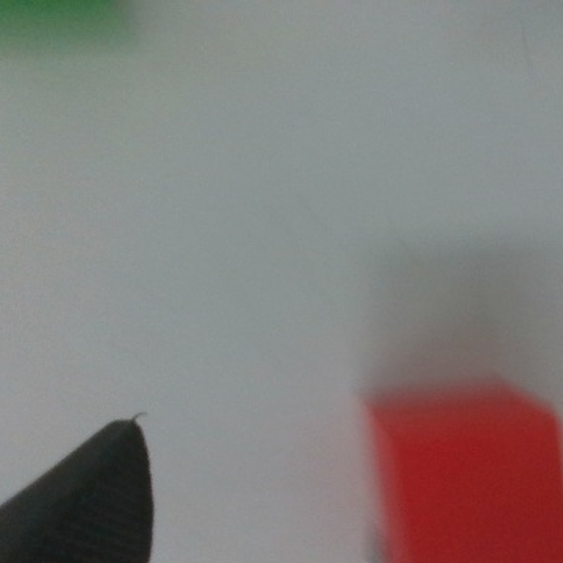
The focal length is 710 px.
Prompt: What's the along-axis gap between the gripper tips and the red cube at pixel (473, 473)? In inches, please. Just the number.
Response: 2.4

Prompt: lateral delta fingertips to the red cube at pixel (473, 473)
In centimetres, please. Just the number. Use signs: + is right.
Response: 3.0

